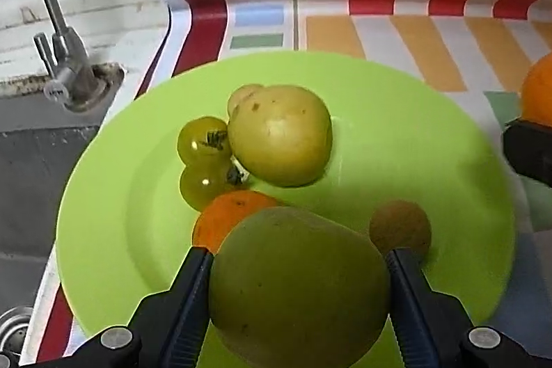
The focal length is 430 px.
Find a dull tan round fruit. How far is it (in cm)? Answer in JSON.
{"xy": [400, 225], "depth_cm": 17.1}
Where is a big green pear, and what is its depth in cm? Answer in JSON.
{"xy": [299, 295], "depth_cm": 9.0}
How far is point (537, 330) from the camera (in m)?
0.15
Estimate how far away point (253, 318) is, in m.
0.09
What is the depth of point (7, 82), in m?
0.33
